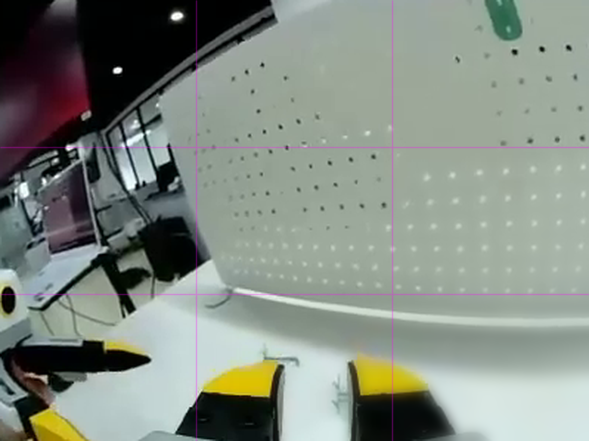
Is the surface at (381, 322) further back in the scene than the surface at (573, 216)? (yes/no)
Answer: Yes
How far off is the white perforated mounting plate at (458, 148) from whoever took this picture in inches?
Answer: 9.7
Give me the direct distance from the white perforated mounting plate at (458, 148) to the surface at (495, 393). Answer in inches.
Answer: 9.1
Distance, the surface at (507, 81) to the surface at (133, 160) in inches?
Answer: 268.0
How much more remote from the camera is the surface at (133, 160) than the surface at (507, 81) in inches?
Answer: 223.5
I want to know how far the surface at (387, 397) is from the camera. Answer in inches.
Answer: 3.1
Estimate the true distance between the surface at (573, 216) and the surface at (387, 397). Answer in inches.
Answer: 10.2
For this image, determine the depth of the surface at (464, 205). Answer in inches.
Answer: 10.4
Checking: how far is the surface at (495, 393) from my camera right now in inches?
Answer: 8.2
